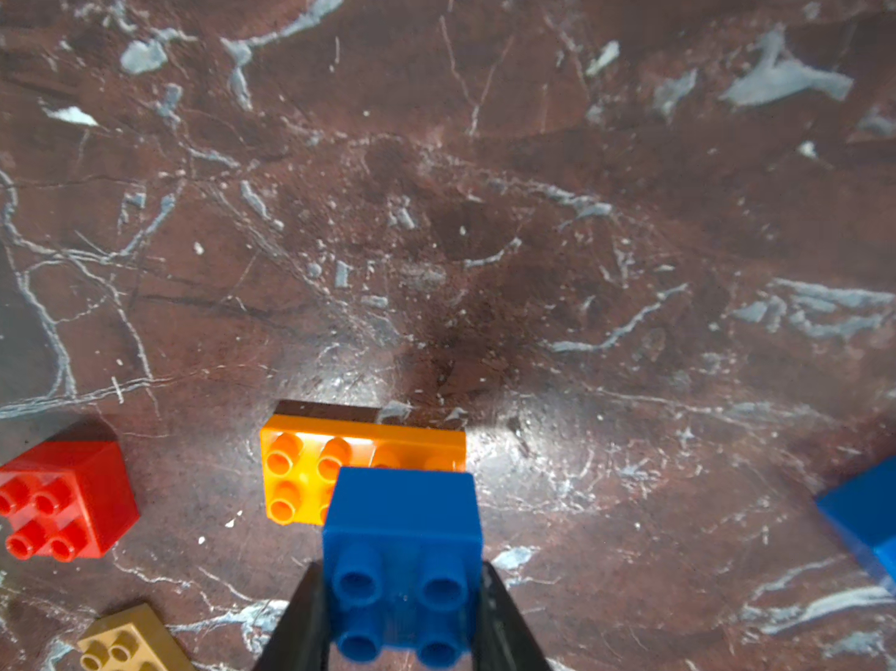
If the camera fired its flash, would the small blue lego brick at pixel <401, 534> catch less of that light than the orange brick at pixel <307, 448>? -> no
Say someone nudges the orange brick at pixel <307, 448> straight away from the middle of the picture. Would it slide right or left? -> left
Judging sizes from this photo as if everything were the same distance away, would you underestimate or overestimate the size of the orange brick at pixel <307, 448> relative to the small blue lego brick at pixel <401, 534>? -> underestimate
